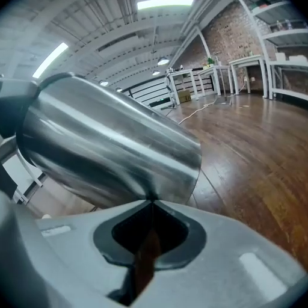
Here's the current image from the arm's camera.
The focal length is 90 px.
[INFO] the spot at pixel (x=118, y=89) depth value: 5.026 m
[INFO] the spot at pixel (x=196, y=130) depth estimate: 0.543 m
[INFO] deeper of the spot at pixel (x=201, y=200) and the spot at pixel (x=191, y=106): The spot at pixel (x=191, y=106)
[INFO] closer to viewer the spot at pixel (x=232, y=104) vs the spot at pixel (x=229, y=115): The spot at pixel (x=229, y=115)
